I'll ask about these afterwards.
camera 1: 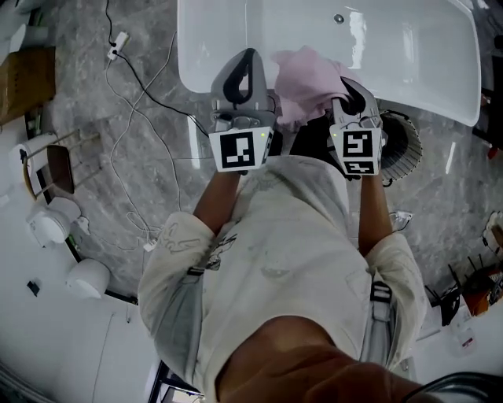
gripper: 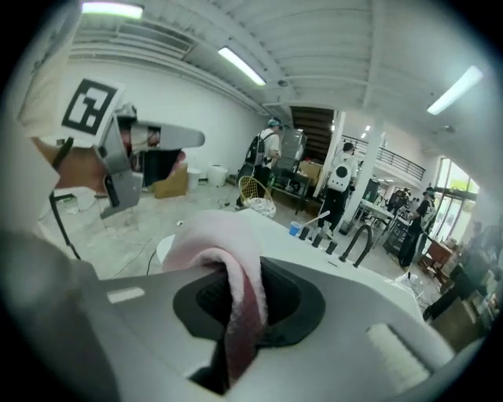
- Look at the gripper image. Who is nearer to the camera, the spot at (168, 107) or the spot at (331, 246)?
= spot at (331, 246)
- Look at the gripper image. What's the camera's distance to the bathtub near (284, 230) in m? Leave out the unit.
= 0.83
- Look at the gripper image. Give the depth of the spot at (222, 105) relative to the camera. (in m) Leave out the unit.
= 2.87
